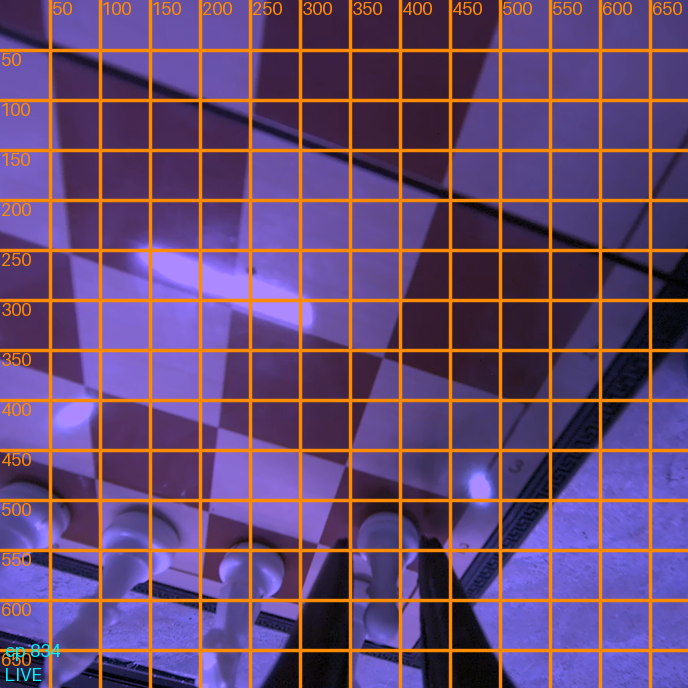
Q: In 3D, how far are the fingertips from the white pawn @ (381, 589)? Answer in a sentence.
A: That's about 7 mm.
